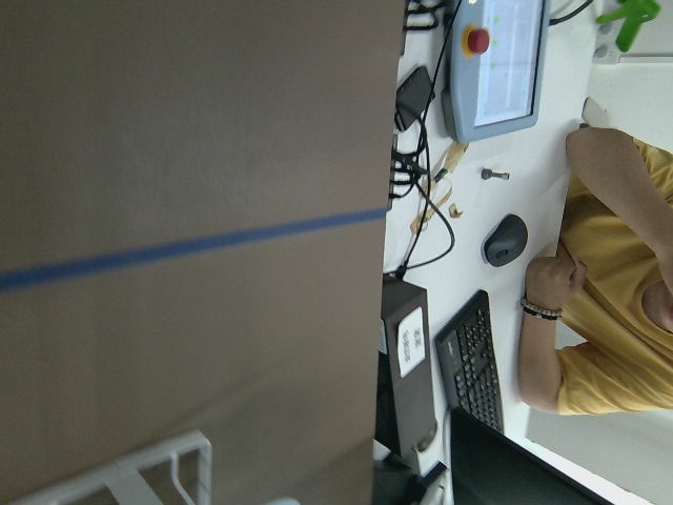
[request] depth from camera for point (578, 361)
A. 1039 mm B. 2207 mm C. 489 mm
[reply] A
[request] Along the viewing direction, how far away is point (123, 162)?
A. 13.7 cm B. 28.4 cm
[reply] B
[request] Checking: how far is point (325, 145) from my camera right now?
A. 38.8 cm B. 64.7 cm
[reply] A
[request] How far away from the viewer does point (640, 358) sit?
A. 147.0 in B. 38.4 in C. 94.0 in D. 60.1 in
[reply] B
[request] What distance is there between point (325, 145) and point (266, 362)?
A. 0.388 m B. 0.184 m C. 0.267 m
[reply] B
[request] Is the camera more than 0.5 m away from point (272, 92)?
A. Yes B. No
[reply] B
